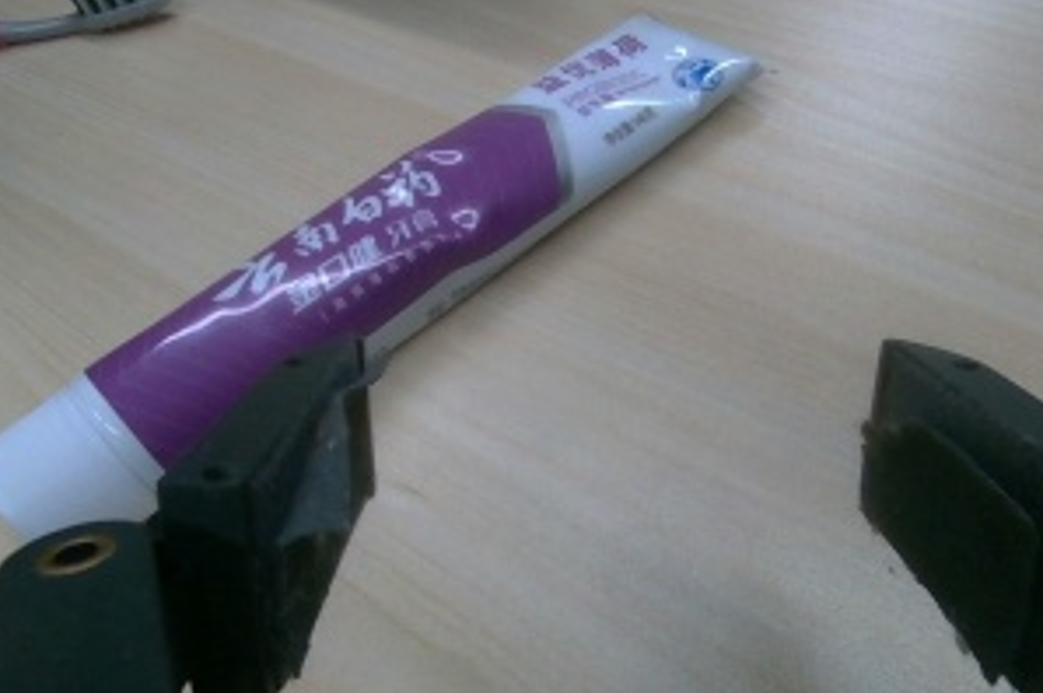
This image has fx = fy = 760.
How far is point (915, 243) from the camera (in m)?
0.179
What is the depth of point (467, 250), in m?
0.163
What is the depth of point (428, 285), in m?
0.161
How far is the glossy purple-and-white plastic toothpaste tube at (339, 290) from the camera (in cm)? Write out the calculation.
Physical span ≈ 18.8 cm
Edge pixels: (5, 517), (707, 43)
Span in pixels = √((707 - 5)² + (517 - 43)²) = 847 px
Distance = focal length · physical span / span in pixels = 760 · 18.8 / 847 = 16.9 cm
